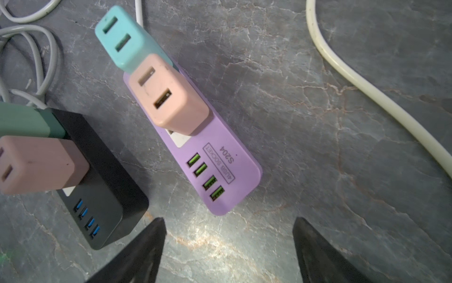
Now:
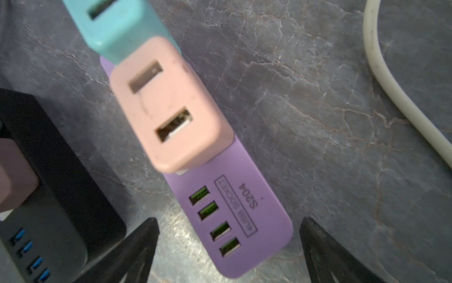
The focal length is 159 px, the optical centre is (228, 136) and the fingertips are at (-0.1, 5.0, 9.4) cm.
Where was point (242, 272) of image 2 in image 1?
[227, 209]
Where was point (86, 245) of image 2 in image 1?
[121, 207]
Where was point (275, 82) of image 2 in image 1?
[248, 75]
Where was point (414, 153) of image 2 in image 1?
[364, 111]
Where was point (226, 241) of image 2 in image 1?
[214, 190]
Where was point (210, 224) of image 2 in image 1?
[202, 179]
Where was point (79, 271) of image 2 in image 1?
[117, 226]
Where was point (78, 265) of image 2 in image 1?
[116, 222]
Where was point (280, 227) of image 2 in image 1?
[251, 174]
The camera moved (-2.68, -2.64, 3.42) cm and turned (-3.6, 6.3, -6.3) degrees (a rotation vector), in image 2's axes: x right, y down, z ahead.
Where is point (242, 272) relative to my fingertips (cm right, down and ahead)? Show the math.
In image 1: (227, 209)
Lens distortion: small
Corrected for the turn = (227, 209) rotated by (3.6, -6.3, 6.3) degrees = (202, 196)
Shift in y = 196 − 272 = -76 px
Pixels from centre = 196 − 136 = 60 px
Depth = (focal length × move down − pixels from centre × move ahead) / shift = (159 × (-2.64) − 60 × 3.42) / (-76) = (-419.76 − 205.2) / (-76) = -624.96 / (-76) = 8.2 cm
Right of the camera ≈ 0.7 cm
Down from the camera ≈ 6.6 cm
From the fingertips = (right, down, depth) − fingertips = (0.7, 6.6, 8.2) − (-0.1, 5.0, 9.4) = (0.8, 1.6, -1.2) cm
Between the fingers? yes
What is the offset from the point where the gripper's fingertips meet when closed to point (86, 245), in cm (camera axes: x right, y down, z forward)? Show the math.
In image 1: (121, 207)
Lens distortion: small
Corrected for the turn = (121, 207) rotated by (3.6, -6.3, 6.3) degrees = (89, 187)
Shift in y = 187 − 245 = -58 px
Pixels from centre = 187 − 136 = 51 px
Depth = (focal length × move down − pixels from centre × move ahead) / shift = (159 × (-2.64) − 51 × 3.42) / (-58) = (-419.76 − 174.42) / (-58) = -594.18 / (-58) = 10.2 cm
Right of the camera ≈ -9.2 cm
Down from the camera ≈ 6.6 cm
From the fingertips = (right, down, depth) − fingertips = (-9.2, 6.6, 10.2) − (-0.1, 5.0, 9.4) = (-9.1, 1.6, 0.8) cm
Between the fingers? no
